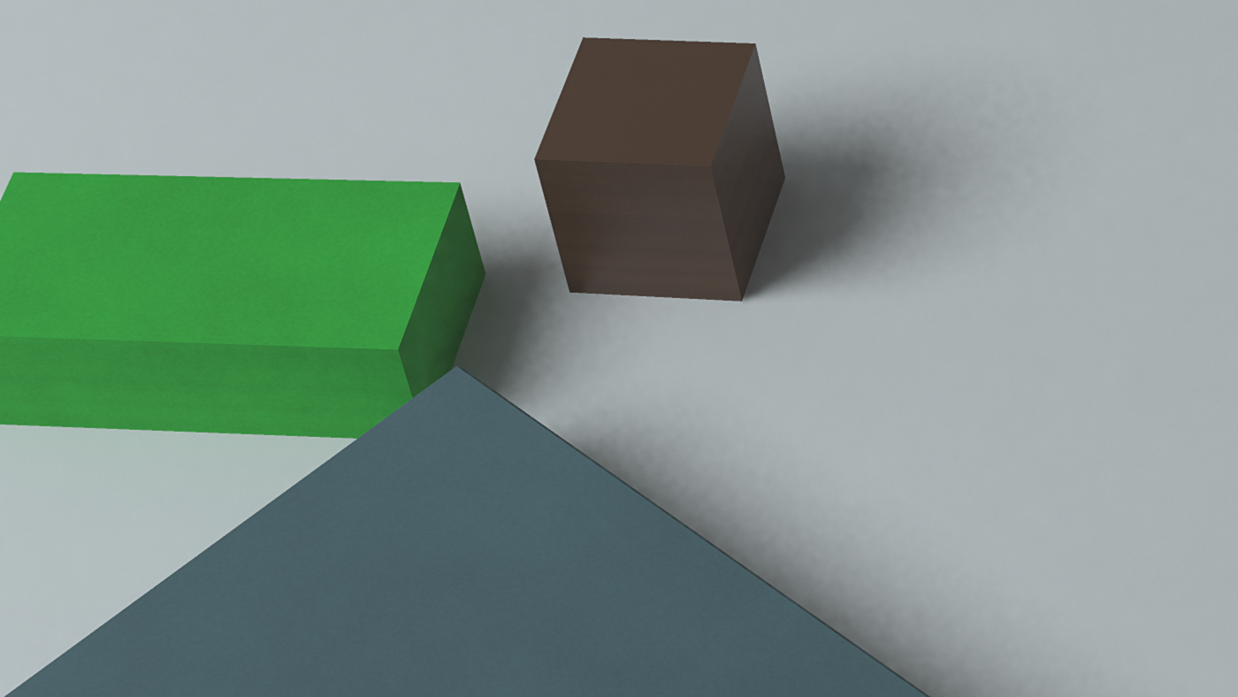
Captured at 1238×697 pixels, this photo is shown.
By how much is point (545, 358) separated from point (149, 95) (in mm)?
119

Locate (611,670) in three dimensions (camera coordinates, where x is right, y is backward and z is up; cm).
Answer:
(-0.1, -80.9, -5.2)

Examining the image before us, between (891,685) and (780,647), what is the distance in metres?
0.021

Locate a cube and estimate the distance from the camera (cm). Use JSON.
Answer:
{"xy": [661, 168], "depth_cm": 88.3}

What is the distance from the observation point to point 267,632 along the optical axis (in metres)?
0.830

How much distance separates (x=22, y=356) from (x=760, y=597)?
160 mm

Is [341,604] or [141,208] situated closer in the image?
[341,604]

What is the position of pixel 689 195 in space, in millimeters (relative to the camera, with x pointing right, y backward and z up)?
(12, -886, 27)

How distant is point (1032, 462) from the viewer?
2.819ft

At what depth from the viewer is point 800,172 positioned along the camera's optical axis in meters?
0.924

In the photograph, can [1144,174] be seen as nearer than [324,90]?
Yes

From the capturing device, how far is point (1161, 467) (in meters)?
0.853

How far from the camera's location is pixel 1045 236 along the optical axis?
35.40 inches

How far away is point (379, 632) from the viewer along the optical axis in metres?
0.825

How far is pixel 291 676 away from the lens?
0.822 meters

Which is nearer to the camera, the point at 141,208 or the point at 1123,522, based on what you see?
the point at 1123,522

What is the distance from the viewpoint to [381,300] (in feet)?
2.905
